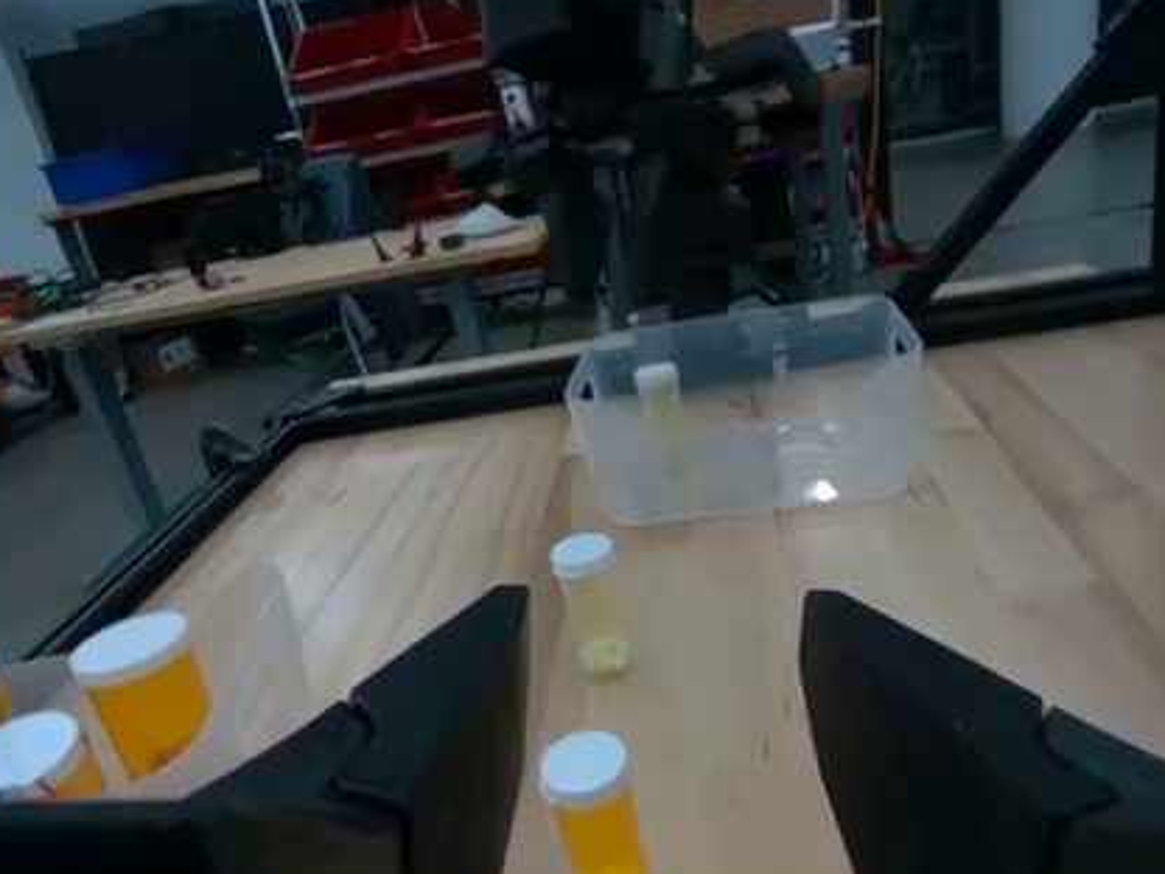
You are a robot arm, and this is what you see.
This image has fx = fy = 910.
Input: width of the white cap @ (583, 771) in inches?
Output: approx. 1.0 inches
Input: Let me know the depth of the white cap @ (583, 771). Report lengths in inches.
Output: approx. 10.3 inches
